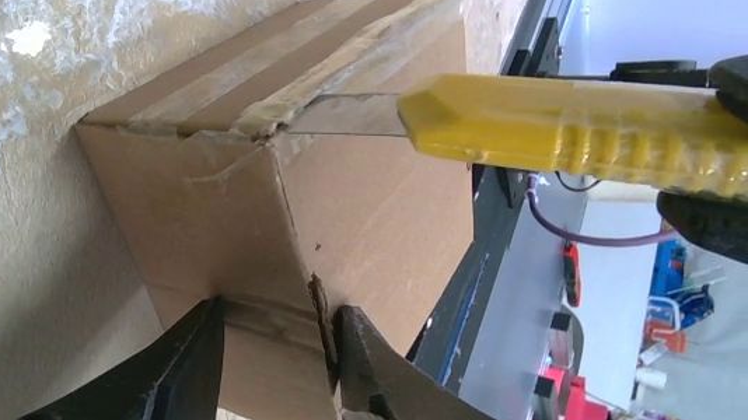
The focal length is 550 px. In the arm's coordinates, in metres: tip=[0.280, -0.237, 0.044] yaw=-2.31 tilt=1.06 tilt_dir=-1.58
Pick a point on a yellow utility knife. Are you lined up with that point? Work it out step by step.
Yellow utility knife: at (656, 135)
Going straight down, the gripper lands at: (177, 283)
Error right in the image: about -0.016 m (as if seen from straight overhead; perspective puts the point's pixel right of the landing spot)
Error up in the image: about 0.052 m
Image right, in the arm's axes = (cos(yaw), sin(yaw)) = (cos(-2.31), sin(-2.31)) = (-0.674, -0.739)
Image up, in the arm's axes = (-sin(yaw), cos(yaw)) = (0.739, -0.674)
Move = error right * image right + error up * image up = -0.016 * (-0.674, -0.739) + 0.052 * (0.739, -0.674) = (0.049, -0.023) m
Goal = tip + move = (0.280, -0.237) + (0.049, -0.023) = (0.329, -0.260) m
Distance to move = sqrt(0.049^2 + (-0.023)^2) = 0.054 m
Lined up (within 0.02 m)? 0.054 >= 0.02, so no
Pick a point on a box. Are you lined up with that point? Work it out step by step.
Box: at (245, 210)
Going straight down, the gripper lands at: (177, 283)
Error right in the image: about -0.024 m (as if seen from straight overhead; perspective puts the point's pixel right of the landing spot)
Error up in the image: about 0.034 m
Image right, in the arm's axes = (cos(yaw), sin(yaw)) = (cos(-2.31), sin(-2.31)) = (-0.674, -0.739)
Image up, in the arm's axes = (-sin(yaw), cos(yaw)) = (0.739, -0.674)
Move = error right * image right + error up * image up = -0.024 * (-0.674, -0.739) + 0.034 * (0.739, -0.674) = (0.041, -0.005) m
Goal = tip + move = (0.280, -0.237) + (0.041, -0.005) = (0.321, -0.242) m
Distance to move = sqrt(0.041^2 + (-0.005)^2) = 0.041 m
Lined up (within 0.02 m)? 0.041 >= 0.02, so no
